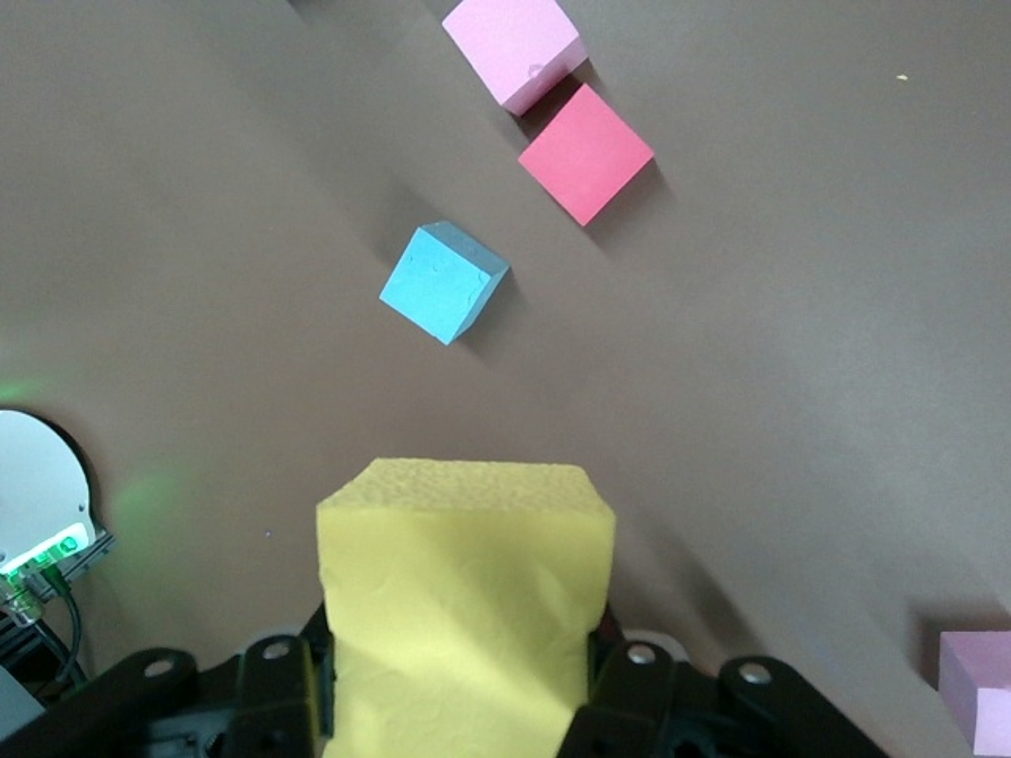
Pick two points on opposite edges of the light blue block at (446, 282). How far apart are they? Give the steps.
Physical span ≈ 6.5 cm
Opposite edges: (403, 252), (482, 307)
Span in the image = √((482 − 403)² + (307 − 252)²) = 96 px
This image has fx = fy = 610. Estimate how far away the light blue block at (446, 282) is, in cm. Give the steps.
Depth = focal length × physical span / span in the image = 610 × 6.5 / 96 = 41.3 cm
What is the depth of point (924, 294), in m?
0.41
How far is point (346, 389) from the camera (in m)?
0.53
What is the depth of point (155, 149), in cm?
49.2
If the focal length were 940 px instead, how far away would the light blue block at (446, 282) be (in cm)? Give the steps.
Depth = focal length × physical span / span in the image = 940 × 6.5 / 96 = 63.6 cm
